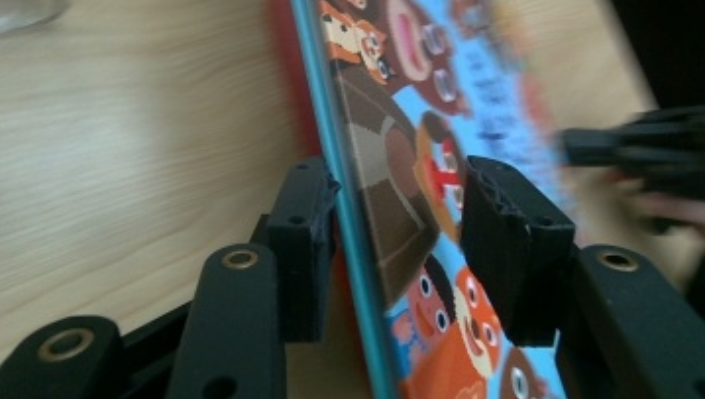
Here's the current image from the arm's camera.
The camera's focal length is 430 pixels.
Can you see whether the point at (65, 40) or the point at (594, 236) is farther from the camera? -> the point at (594, 236)
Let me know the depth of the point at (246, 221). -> 17.3 centimetres
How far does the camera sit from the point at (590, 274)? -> 6.8 centimetres
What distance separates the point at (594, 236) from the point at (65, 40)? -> 35.1 centimetres
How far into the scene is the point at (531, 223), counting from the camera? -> 7.6 centimetres
